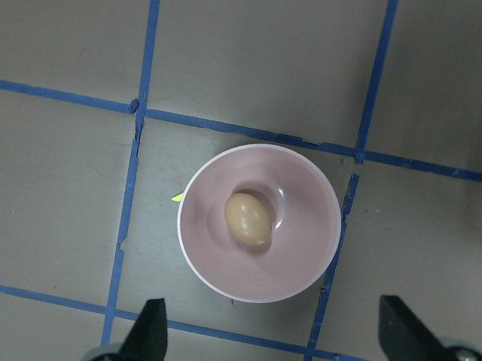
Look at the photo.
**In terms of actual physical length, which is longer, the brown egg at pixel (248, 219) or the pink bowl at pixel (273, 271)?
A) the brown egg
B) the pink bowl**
B

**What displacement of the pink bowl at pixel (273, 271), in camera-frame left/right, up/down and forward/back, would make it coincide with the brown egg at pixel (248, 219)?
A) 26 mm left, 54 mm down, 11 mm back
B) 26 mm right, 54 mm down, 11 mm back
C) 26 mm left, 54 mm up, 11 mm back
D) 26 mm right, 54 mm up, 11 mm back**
C

